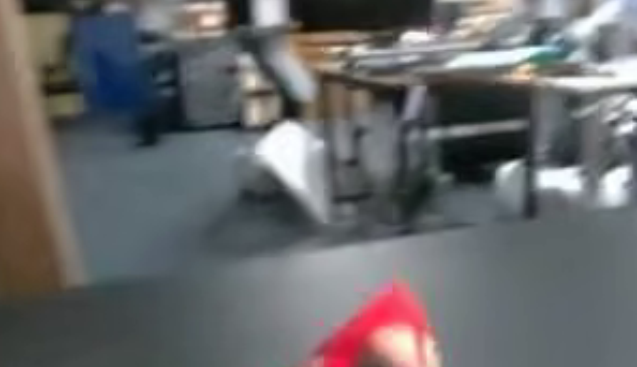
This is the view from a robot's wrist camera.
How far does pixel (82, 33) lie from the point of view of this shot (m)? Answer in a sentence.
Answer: The distance between the camera and pixel (82, 33) comes out to 7.6 m.
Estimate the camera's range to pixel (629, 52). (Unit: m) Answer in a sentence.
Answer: The estimated depth of pixel (629, 52) from the camera is 1.8 m.
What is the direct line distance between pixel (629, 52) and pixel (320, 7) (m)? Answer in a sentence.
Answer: The direct distance between pixel (629, 52) and pixel (320, 7) works out to 1.0 m.
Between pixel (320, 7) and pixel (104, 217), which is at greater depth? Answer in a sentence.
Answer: Between pixel (320, 7) and pixel (104, 217), the more distant from the lens is pixel (104, 217).
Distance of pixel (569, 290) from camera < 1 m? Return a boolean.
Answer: True
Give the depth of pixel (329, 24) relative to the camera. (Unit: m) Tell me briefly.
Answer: The range from the camera to pixel (329, 24) is 2.3 m.
